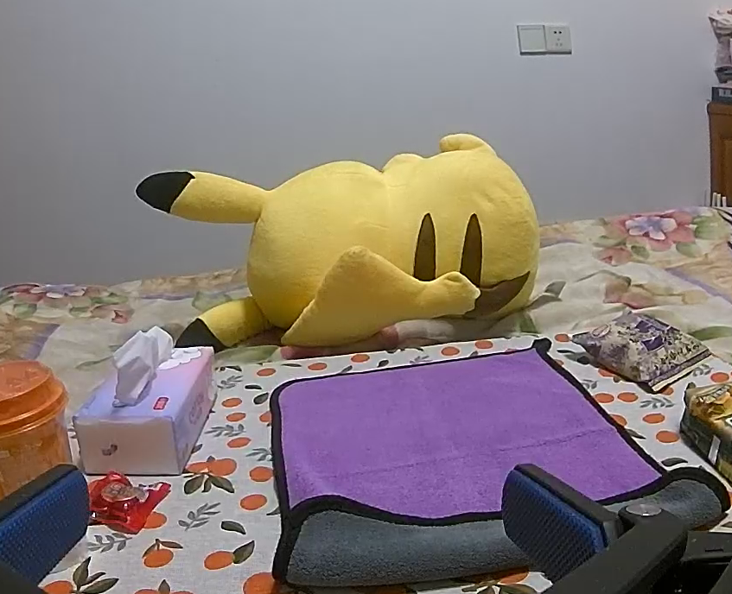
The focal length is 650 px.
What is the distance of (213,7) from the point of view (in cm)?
163.1

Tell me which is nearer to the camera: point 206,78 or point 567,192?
point 206,78

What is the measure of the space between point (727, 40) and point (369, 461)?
1.92 meters

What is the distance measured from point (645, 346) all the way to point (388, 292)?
285 mm

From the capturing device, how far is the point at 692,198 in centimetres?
192.5

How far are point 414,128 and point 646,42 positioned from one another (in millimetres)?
813

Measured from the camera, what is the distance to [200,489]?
1.531 feet

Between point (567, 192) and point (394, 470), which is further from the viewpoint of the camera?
point (567, 192)

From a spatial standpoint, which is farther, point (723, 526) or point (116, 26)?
point (116, 26)

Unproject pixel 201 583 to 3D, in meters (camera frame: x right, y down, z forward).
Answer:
(-0.099, 0.178, 0.362)

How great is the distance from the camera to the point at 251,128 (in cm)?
174.2

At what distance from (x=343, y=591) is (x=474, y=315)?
0.49m

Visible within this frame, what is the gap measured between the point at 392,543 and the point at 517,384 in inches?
11.10

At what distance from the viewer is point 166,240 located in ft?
5.93

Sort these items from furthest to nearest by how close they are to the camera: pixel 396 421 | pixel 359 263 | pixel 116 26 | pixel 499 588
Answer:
pixel 116 26 > pixel 359 263 > pixel 396 421 > pixel 499 588

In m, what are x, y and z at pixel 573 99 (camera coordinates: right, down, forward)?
(0.631, -0.592, 1.806)

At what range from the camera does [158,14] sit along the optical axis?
5.307ft

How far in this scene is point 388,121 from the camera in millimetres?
1777

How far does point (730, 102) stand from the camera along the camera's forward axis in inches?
67.77

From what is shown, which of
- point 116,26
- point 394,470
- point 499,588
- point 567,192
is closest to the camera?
point 499,588

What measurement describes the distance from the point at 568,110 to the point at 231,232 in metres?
1.07

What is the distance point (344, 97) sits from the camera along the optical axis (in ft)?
5.73

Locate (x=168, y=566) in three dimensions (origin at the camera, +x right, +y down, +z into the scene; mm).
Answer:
(-126, 176, 378)
